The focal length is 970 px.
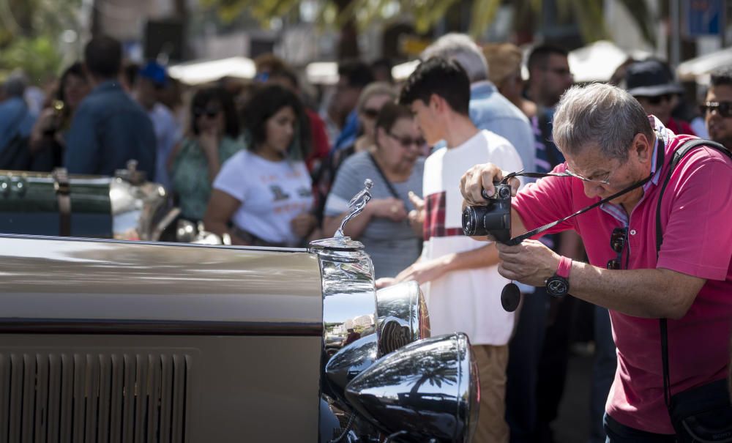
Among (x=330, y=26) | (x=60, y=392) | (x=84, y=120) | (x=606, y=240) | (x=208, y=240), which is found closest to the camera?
(x=60, y=392)

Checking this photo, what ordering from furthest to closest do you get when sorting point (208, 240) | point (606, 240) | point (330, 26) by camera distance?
point (330, 26), point (208, 240), point (606, 240)

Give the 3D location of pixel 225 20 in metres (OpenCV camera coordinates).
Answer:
(-3.41, -4.87, 23.55)

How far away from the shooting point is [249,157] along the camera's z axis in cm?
554

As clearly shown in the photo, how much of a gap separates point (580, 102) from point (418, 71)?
5.26 feet

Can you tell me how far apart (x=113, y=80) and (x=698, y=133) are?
3821 millimetres

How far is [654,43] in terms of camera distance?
18922 mm

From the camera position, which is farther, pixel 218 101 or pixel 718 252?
pixel 218 101

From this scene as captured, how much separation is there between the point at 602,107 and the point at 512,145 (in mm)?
1790

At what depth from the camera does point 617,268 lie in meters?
2.75

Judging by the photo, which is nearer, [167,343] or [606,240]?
[167,343]

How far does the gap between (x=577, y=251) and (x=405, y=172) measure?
1.65m

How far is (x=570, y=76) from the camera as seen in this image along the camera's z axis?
6.55m

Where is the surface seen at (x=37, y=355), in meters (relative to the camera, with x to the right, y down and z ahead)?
(-0.76, 0.31, 2.24)

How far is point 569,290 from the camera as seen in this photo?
8.45 feet

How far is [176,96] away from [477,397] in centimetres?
935

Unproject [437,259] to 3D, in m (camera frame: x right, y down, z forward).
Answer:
(0.28, 0.15, 3.82)

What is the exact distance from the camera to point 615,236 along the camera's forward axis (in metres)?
2.74

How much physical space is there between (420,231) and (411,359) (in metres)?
2.19

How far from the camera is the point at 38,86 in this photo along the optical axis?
20281 mm

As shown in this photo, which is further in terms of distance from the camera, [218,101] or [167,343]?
[218,101]

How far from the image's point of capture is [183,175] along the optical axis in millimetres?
6945

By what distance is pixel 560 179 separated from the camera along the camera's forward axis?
2.99 meters
